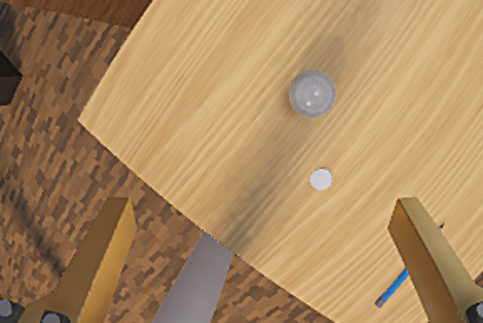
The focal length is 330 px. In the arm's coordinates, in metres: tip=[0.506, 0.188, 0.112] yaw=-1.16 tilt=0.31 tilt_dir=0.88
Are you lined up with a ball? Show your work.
Ball: pixel (311, 92)
Going straight down, the gripper lands at: (281, 123)
Gap right in the picture ≈ 0.025 m
Gap up in the picture ≈ 0.033 m
Picture right, in the arm's axes = (cos(yaw), sin(yaw)) = (cos(-1.16), sin(-1.16)) = (0.399, -0.917)
Picture up, in the arm's axes = (-sin(yaw), cos(yaw)) = (0.917, 0.399)
Move = gap right × picture right + gap up × picture up = 0.025 × (0.399, -0.917) + 0.033 × (0.917, 0.399) = (0.040, -0.010) m
Target = tip + move = (0.506, 0.188) + (0.040, -0.010) = (0.546, 0.178) m
Distance to move = √(0.040² + (-0.010)²) = 0.041 m
Lined up (within 0.02 m)? 0.041 ≥ 0.02, so no
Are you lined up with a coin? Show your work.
Coin: pixel (321, 179)
Going straight down, the gripper lands at: (281, 123)
Gap right in the picture ≈ 0.043 m
Gap up in the picture ≈ -0.055 m
Picture right, in the arm's axes = (cos(yaw), sin(yaw)) = (cos(-1.16), sin(-1.16)) = (0.399, -0.917)
Picture up, in the arm's axes = (-sin(yaw), cos(yaw)) = (0.917, 0.399)
Move = gap right × picture right + gap up × picture up = 0.043 × (0.399, -0.917) + (-0.055) × (0.917, 0.399) = (-0.033, -0.061) m
Target = tip + move = (0.506, 0.188) + (-0.033, -0.061) = (0.473, 0.127) m
Distance to move = √((-0.033)² + (-0.061)²) = 0.069 m
Lined up (within 0.02 m)? 0.069 ≥ 0.02, so no
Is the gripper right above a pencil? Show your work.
Pencil: pixel (395, 285)
Going straight down, the gripper lands at: (281, 123)
Gap right in the picture ≈ 0.142 m
Gap up in the picture ≈ -0.181 m
Picture right, in the arm's axes = (cos(yaw), sin(yaw)) = (cos(-1.16), sin(-1.16)) = (0.399, -0.917)
Picture up, in the arm's axes = (-sin(yaw), cos(yaw)) = (0.917, 0.399)
Move = gap right × picture right + gap up × picture up = 0.142 × (0.399, -0.917) + (-0.181) × (0.917, 0.399) = (-0.109, -0.202) m
Target = tip + move = (0.506, 0.188) + (-0.109, -0.202) = (0.397, -0.014) m
Distance to move = √((-0.109)² + (-0.202)²) = 0.230 m
Lined up (within 0.02 m)? 0.230 ≥ 0.02, so no
